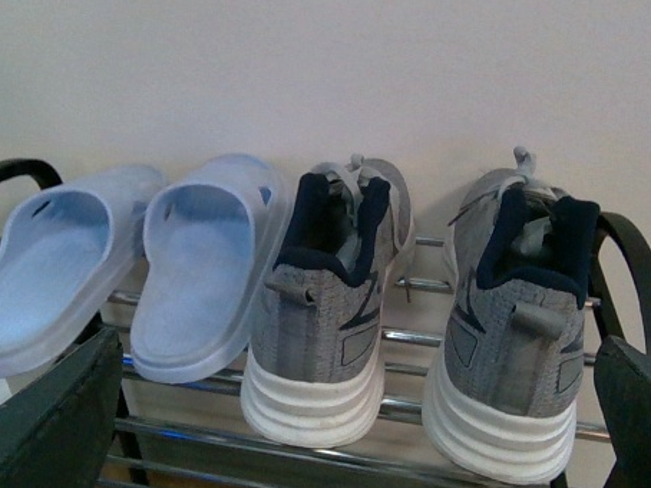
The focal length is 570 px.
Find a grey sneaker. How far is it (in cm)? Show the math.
Position in the image: (502, 386)
Opposite edges: (454, 306), (583, 325)
Size in pixels = sqrt((583 - 454)^2 + (325 - 306)^2) = 130 px
True size ≈ 6.2 cm
Distance = focal length * true size / size in pixels = 570 * 6.2 / 130 = 27.2 cm
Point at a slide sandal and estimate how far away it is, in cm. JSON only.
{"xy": [72, 243], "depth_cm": 43.0}
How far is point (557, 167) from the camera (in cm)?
46.1
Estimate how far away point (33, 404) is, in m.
0.08
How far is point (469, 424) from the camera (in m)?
0.28
